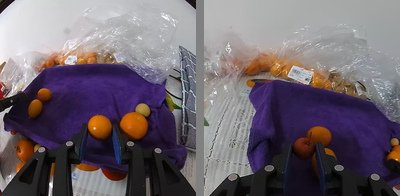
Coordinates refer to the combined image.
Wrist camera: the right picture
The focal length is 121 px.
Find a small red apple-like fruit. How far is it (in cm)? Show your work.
Pixel: (304, 148)
Edge pixels: (295, 141), (312, 156)
Size in pixels = sqrt((312 - 295)**2 + (156 - 141)**2) = 23 px
Real size ~ 2.3 cm
Distance from the camera = focal length * real size / size in pixels = 121 * 2.3 / 23 = 12.1 cm
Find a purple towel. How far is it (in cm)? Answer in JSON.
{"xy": [324, 112], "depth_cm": 24.4}
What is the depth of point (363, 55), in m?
0.300
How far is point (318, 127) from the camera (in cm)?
16.7
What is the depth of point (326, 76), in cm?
31.1
